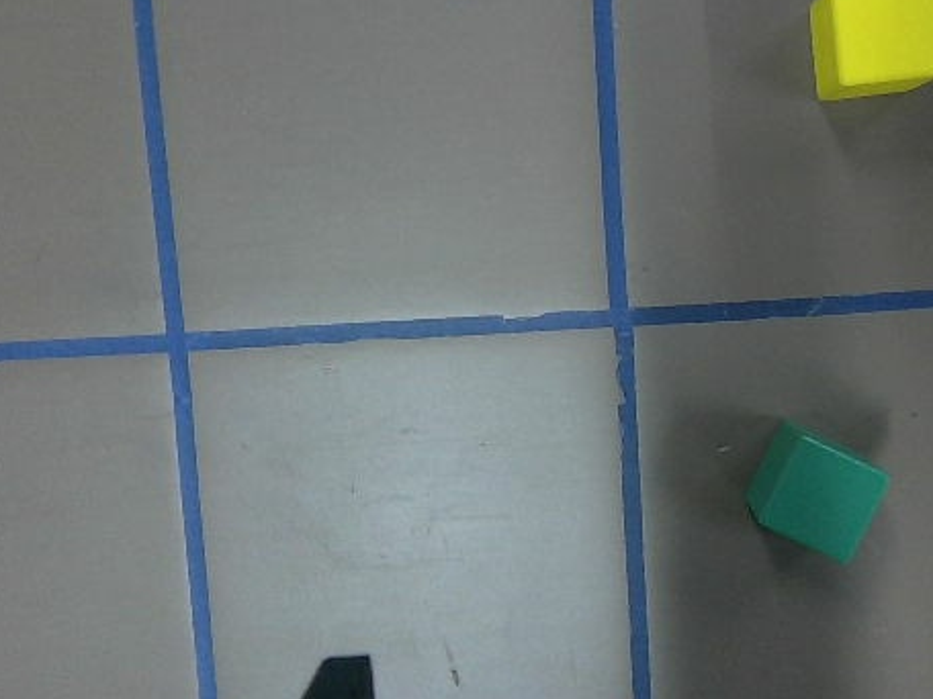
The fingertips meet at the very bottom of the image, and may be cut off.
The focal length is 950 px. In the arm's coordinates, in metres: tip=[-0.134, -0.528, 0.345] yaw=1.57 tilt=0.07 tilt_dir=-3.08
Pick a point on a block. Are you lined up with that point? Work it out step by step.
Block: pixel (874, 25)
Going straight down, the gripper lands at: (614, 410)
Offset right in the image ≈ 0.123 m
Offset up in the image ≈ 0.185 m
Image right, in the arm's axes = (cos(yaw), sin(yaw)) = (cos(1.57), sin(1.57)) = (0.001, 1.000)
Image up, in the arm's axes = (-sin(yaw), cos(yaw)) = (-1.000, 0.001)
Move = offset right × image right + offset up × image up = 0.123 × (0.001, 1.000) + 0.185 × (-1.000, 0.001) = (-0.185, 0.123) m
New position = tip + move = (-0.134, -0.528) + (-0.185, 0.123) = (-0.319, -0.405) m
Distance to move = √((-0.185)² + 0.123²) = 0.222 m
Lined up (within 0.02 m)? 0.222 ≥ 0.02, so no
